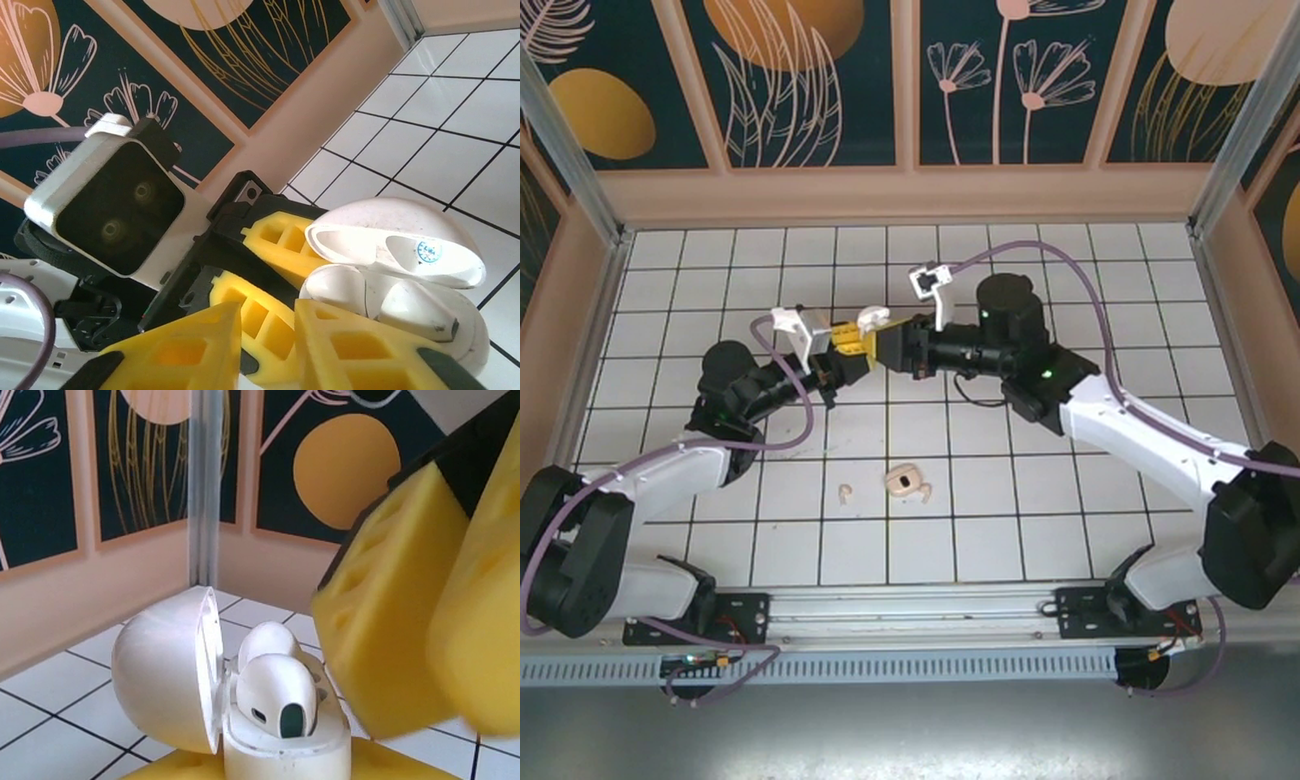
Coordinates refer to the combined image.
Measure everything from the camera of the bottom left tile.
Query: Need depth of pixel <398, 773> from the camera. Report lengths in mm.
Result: 73 mm from the camera.
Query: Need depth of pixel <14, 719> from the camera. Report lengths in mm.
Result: 485 mm from the camera.
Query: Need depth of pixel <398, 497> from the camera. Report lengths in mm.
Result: 108 mm from the camera.
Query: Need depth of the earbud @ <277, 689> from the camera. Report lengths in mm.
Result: 71 mm from the camera.
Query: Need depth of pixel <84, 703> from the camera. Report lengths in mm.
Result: 518 mm from the camera.
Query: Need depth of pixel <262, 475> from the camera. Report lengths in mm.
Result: 817 mm from the camera.
